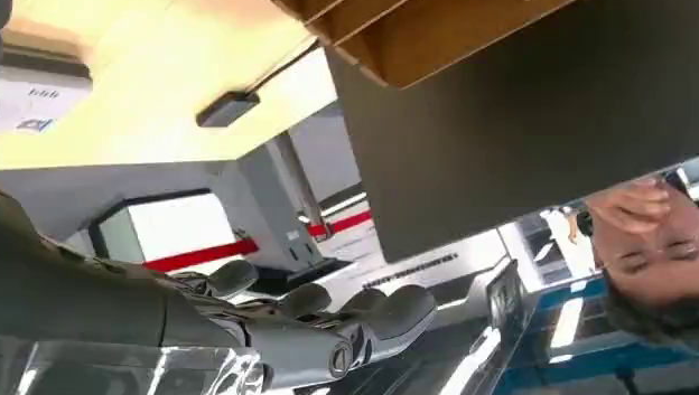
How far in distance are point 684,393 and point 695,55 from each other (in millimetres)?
3731

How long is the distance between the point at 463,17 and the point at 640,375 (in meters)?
4.070

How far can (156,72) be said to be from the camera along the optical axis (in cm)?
42.2

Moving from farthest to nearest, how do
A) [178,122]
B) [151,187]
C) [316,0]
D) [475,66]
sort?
[151,187] → [178,122] → [475,66] → [316,0]

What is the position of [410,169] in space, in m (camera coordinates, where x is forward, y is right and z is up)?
(0.371, 0.045, 0.022)

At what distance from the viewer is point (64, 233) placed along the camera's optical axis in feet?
11.749

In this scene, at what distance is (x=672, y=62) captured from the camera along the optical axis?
294 mm

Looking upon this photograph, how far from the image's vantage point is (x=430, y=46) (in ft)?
0.940

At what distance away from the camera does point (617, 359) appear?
3857 millimetres

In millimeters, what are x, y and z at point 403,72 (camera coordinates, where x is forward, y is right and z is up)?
(294, 32, 76)

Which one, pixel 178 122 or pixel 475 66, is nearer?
pixel 475 66

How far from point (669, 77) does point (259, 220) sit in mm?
1445

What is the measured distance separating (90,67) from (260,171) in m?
1.343

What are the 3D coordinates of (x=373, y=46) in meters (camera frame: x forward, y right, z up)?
(0.297, 0.014, 0.093)

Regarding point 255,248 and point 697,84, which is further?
point 255,248

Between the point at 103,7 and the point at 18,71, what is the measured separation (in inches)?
2.80

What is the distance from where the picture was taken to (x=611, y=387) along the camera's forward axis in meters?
3.585

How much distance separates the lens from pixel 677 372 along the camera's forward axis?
3.446 m

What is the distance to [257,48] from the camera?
47.4cm

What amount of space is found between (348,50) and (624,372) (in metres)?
4.186

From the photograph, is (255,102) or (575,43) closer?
(575,43)

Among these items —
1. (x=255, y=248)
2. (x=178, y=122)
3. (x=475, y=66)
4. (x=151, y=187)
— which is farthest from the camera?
(x=151, y=187)

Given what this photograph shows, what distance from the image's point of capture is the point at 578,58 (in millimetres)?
318
